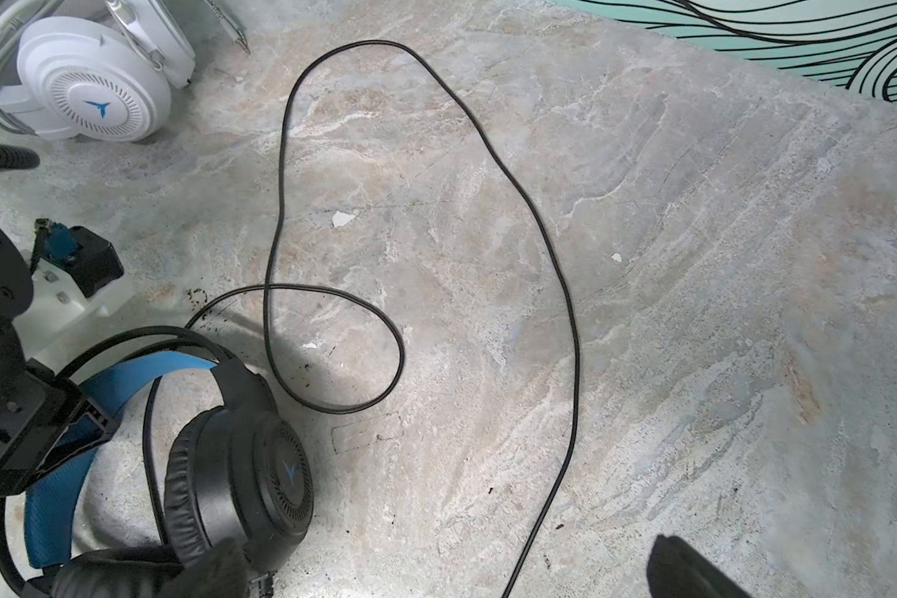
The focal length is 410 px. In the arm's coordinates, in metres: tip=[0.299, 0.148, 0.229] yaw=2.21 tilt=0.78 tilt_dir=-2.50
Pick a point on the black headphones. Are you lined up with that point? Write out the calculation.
Black headphones: pixel (237, 466)
Going straight down, the gripper lands at: (443, 495)
Gap right in the picture ≈ -0.112 m
Gap up in the picture ≈ 0.021 m
Picture right, in the arm's axes = (cos(yaw), sin(yaw)) = (cos(2.21), sin(2.21)) = (-0.597, 0.803)
Picture up, in the arm's axes = (-sin(yaw), cos(yaw)) = (-0.803, -0.597)
Move = gap right × picture right + gap up × picture up = -0.112 × (-0.597, 0.803) + 0.021 × (-0.803, -0.597) = (0.050, -0.102) m
Target = tip + move = (0.299, 0.148) + (0.050, -0.102) = (0.349, 0.046) m
Length of the move = √(0.050² + (-0.102)²) = 0.114 m
Lined up (within 0.02 m)? 0.114 ≥ 0.02, so no
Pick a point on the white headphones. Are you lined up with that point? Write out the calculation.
White headphones: pixel (99, 75)
Going straight down, the gripper lands at: (443, 495)
Gap right in the picture ≈ -0.273 m
Gap up in the picture ≈ 0.299 m
Picture right, in the arm's axes = (cos(yaw), sin(yaw)) = (cos(2.21), sin(2.21)) = (-0.597, 0.803)
Picture up, in the arm's axes = (-sin(yaw), cos(yaw)) = (-0.803, -0.597)
Move = gap right × picture right + gap up × picture up = -0.273 × (-0.597, 0.803) + 0.299 × (-0.803, -0.597) = (-0.077, -0.398) m
Target = tip + move = (0.299, 0.148) + (-0.077, -0.398) = (0.222, -0.250) m
Length of the move = √((-0.077)² + (-0.398)²) = 0.405 m
Lined up (within 0.02 m)? 0.405 ≥ 0.02, so no
